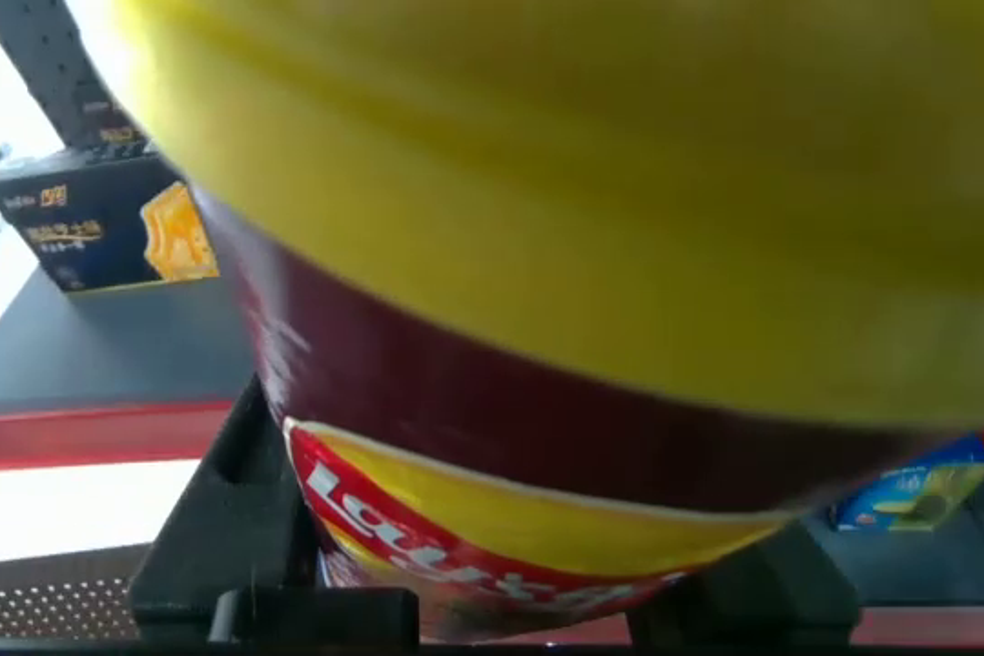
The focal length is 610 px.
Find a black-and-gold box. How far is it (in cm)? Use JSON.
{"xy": [97, 206], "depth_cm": 40.4}
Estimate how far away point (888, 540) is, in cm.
60.3
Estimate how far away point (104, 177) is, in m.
0.388
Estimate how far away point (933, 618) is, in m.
0.571
